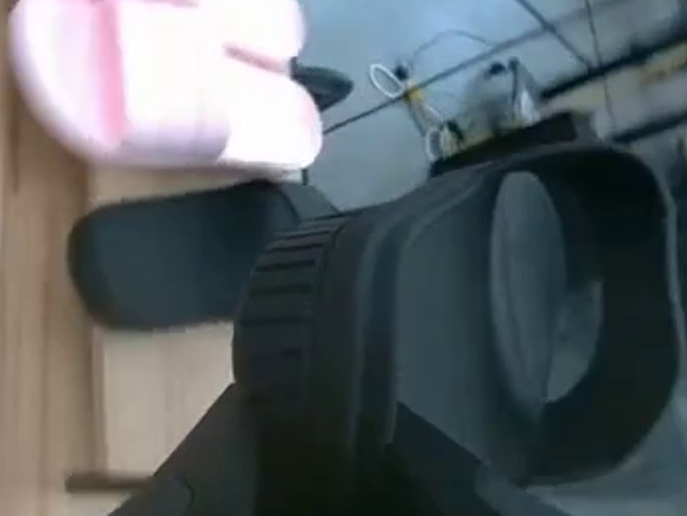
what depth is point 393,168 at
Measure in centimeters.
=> 255.4
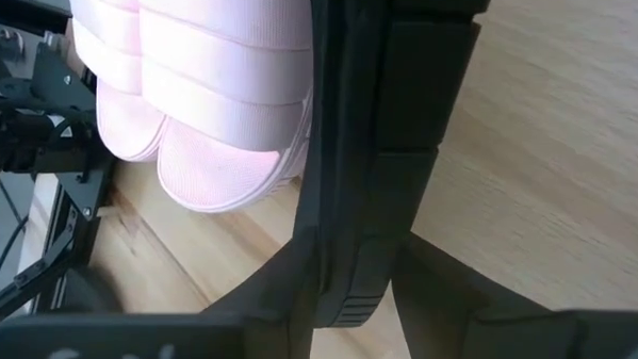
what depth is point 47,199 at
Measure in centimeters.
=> 49.4
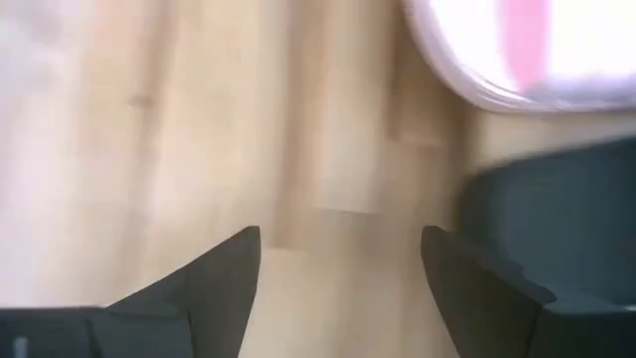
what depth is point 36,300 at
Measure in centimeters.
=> 15.6
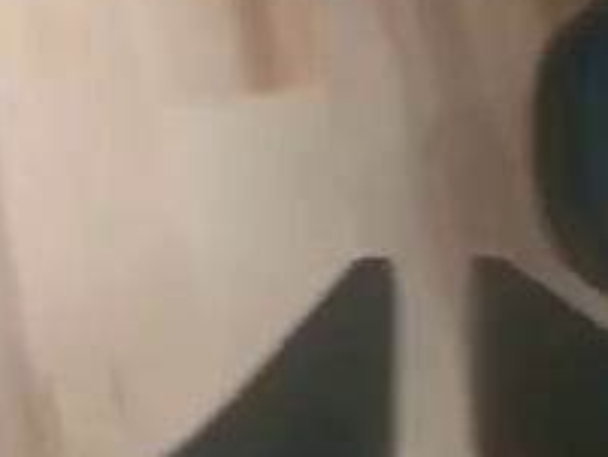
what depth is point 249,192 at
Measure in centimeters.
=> 27.5
